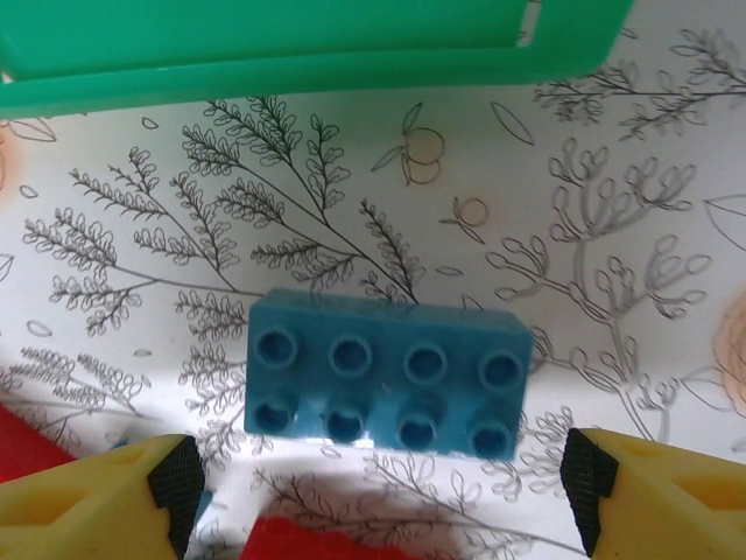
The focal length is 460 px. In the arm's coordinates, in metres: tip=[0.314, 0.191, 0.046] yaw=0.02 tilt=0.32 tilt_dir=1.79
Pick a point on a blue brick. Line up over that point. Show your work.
Blue brick: at (385, 378)
Where the gripper would land: (384, 431)
Error right in the image ≈ 0.000 m
Error up in the image ≈ 0.012 m
Image right, in the arm's axes = (cos(yaw), sin(yaw)) = (cos(0.02), sin(0.02)) = (1.000, 0.020)
Image up, in the arm's axes = (-sin(yaw), cos(yaw)) = (-0.020, 1.000)
Move = error right · image right + error up · image up = 0.000 · (1.000, 0.020) + 0.012 · (-0.020, 1.000) = (0.000, 0.012) m
Target = tip + move = (0.314, 0.191) + (0.000, 0.012) = (0.314, 0.203) m
Distance to move = √(0.000² + 0.012²) = 0.012 m
Lined up already (within 0.02 m)? 0.012 < 0.02, so yes
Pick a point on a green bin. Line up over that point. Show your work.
Green bin: at (293, 48)
Where the gripper would land: (384, 431)
Error right in the image ≈ -0.013 m
Error up in the image ≈ 0.076 m
Image right, in the arm's axes = (cos(yaw), sin(yaw)) = (cos(0.02), sin(0.02)) = (1.000, 0.020)
Image up, in the arm's axes = (-sin(yaw), cos(yaw)) = (-0.020, 1.000)
Move = error right · image right + error up · image up = -0.013 · (1.000, 0.020) + 0.076 · (-0.020, 1.000) = (-0.015, 0.076) m
Target = tip + move = (0.314, 0.191) + (-0.015, 0.076) = (0.299, 0.267) m
Distance to move = √((-0.015)² + 0.076²) = 0.077 m
Lined up already (within 0.02 m)? 0.077 ≥ 0.02, so no
